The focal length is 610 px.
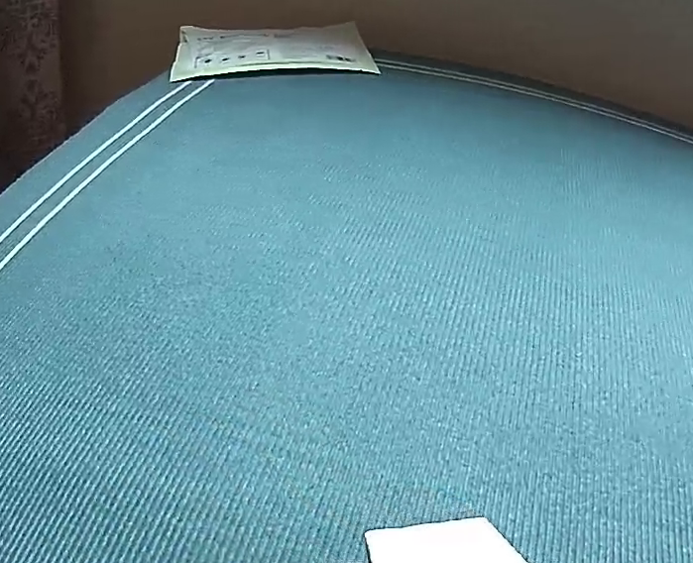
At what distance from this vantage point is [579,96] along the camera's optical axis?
1.472 feet

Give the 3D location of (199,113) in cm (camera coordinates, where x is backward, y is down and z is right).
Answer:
(-35.3, -10.3, -8.9)

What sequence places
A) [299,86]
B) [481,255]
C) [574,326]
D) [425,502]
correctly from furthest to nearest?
[299,86]
[481,255]
[574,326]
[425,502]

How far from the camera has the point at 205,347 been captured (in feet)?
0.651

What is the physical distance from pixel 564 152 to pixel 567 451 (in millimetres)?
233

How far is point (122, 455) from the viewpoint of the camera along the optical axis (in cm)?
16.2

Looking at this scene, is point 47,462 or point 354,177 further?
point 354,177

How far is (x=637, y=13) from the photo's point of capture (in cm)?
43.1

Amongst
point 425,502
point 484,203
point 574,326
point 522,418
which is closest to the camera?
point 425,502

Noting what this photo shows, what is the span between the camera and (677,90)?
0.452 metres

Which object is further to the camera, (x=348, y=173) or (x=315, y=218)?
(x=348, y=173)

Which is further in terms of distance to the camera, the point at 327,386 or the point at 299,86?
the point at 299,86

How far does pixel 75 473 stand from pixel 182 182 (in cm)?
16.3

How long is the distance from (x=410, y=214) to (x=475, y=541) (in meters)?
0.177

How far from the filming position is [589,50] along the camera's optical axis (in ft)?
1.503

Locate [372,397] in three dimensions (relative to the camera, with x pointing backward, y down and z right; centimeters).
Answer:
(-18.4, 3.5, 0.8)

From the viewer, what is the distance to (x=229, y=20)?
522mm

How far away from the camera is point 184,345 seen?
0.199 m

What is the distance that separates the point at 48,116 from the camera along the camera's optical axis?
57.2 cm

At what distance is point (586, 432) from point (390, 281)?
9.2cm

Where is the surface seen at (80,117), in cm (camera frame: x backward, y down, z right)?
(-60.7, -18.9, -28.9)

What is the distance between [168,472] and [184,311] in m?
0.068

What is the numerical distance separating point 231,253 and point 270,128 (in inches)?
4.82
